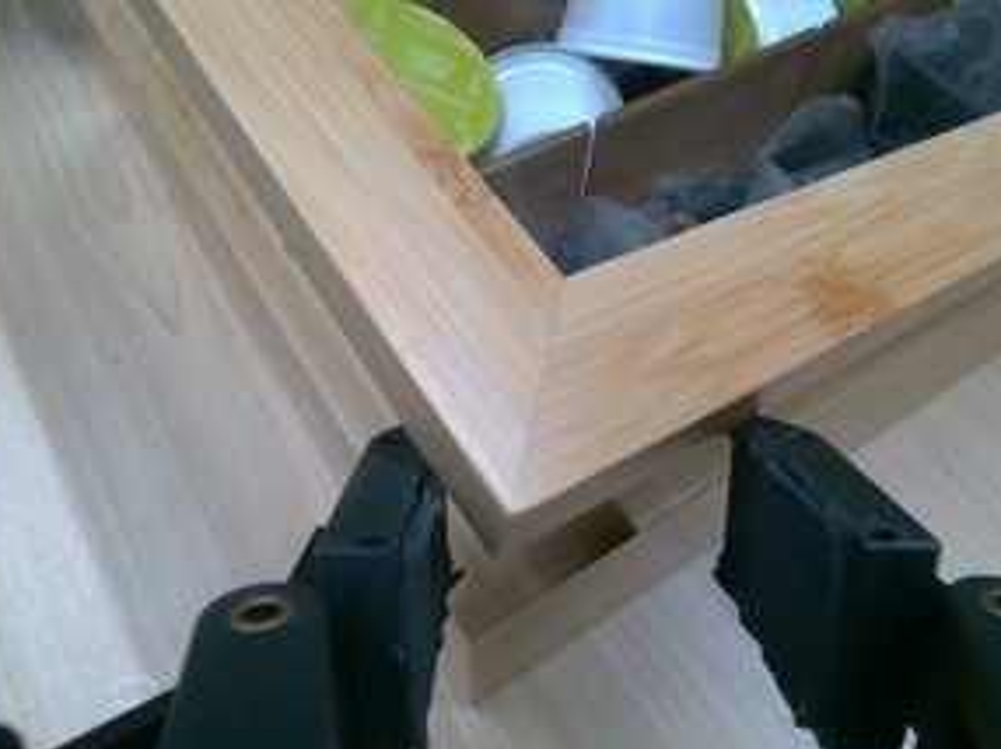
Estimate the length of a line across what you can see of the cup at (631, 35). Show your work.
Actual size ≈ 4.3 cm
Opposite edges: (558, 35), (719, 35)
Size in pixels = 719 − 558 = 161 px
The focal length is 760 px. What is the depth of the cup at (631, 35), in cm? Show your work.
Depth = focal length × actual size / size in pixels = 760 × 4.3 / 161 = 20.3 cm
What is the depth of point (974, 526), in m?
0.21
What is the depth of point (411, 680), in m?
0.07
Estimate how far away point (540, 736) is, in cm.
17.4
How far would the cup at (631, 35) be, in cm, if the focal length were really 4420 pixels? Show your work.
Depth = focal length × actual size / size in pixels = 4420 × 4.3 / 161 = 118.0 cm
